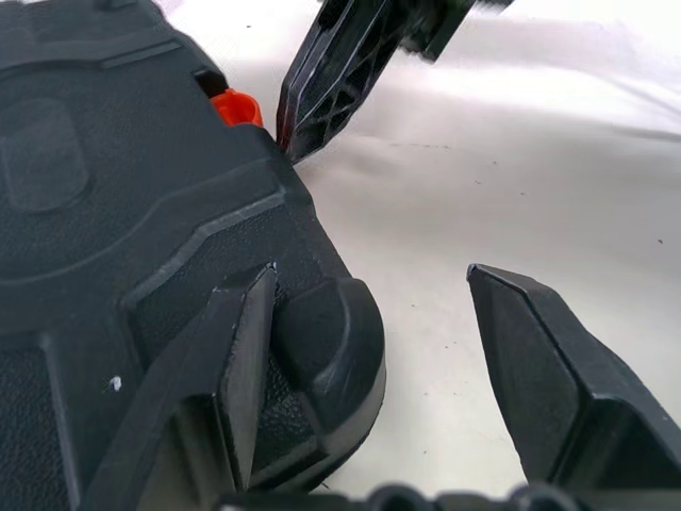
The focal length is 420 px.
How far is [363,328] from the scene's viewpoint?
99 millimetres

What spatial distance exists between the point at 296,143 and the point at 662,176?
0.179m

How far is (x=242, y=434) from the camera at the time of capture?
71mm

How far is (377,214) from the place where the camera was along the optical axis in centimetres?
18.7

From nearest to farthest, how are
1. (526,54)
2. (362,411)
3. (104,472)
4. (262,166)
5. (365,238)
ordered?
1. (104,472)
2. (362,411)
3. (262,166)
4. (365,238)
5. (526,54)

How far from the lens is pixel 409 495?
52mm

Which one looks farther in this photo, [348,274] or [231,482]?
[348,274]

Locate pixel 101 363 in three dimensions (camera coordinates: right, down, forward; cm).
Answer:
(-5.2, 2.4, 9.1)

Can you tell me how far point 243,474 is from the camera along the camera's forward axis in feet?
0.229

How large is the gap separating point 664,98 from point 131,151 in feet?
0.922

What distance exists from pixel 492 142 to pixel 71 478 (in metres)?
0.213

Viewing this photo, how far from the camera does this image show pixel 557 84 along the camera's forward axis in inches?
9.64

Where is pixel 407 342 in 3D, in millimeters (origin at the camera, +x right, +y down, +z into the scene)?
(24, 31, 150)

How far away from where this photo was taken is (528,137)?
0.712ft

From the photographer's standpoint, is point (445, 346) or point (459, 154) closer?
point (445, 346)

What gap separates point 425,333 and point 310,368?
0.231ft

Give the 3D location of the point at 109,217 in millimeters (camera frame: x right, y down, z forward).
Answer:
(-66, -11, 119)

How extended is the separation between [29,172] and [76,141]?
1.7 cm

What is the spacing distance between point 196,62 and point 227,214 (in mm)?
80

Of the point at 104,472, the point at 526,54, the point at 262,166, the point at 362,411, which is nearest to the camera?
the point at 104,472

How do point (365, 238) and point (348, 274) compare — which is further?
point (365, 238)

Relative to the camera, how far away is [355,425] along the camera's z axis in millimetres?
99

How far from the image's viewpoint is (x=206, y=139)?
137 millimetres
